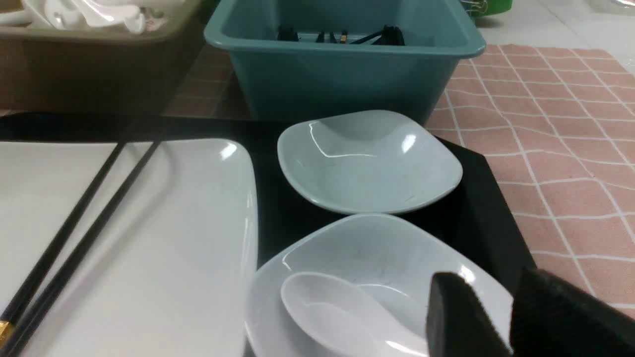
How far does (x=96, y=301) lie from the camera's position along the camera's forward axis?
0.261 m

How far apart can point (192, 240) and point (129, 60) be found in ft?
0.584

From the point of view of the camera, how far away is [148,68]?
1.275 feet

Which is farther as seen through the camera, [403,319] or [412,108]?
[412,108]

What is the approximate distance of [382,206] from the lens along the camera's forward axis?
1.095 ft

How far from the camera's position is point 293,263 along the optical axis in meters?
0.270

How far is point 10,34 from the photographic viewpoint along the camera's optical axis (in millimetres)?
351

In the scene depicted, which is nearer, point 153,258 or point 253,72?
point 153,258

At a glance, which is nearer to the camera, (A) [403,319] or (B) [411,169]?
(A) [403,319]

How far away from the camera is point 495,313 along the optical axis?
0.233 metres

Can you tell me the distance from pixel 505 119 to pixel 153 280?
370 millimetres

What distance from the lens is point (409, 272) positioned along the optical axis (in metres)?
0.281

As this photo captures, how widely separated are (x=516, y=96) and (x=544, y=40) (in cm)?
19.8

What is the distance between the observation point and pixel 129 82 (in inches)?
15.69

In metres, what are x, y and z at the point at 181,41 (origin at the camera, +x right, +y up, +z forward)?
(-0.137, 0.137, 0.426)

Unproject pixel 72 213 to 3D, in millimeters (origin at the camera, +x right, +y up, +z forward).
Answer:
(-175, -18, 311)

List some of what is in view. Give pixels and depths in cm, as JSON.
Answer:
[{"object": "pink checked cloth", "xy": [556, 148], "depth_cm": 42.8}, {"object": "spoon", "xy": [327, 313], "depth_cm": 26.3}]
